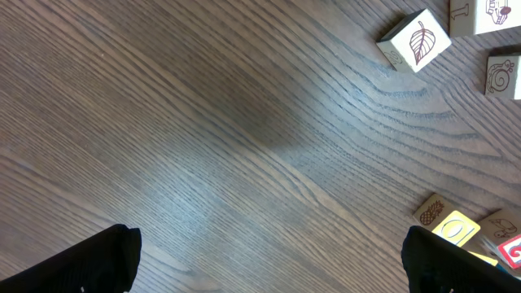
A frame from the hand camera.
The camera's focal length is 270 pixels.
<question>how far ahead along the gripper direction is the wooden cube at pixel (411,45)</question>
<answer>12.0 centimeters</answer>
<question>Align with the number block at pixel (500,235): left or right?</question>
<answer>right</answer>
<question>To center the gripper's aim on the wooden cube at pixel (411,45), which vertical direction in the camera picture?</question>
<answer>up</answer>
<question>Need to align with the snail cube at pixel (503,72): what's my horizontal and vertical correction?</question>
<answer>right 17.6 centimeters and up 3.8 centimeters</answer>
<question>Sideways distance, fingertips to the wooden cube at pixel (411,45)?</question>
<answer>right 10.2 centimeters</answer>
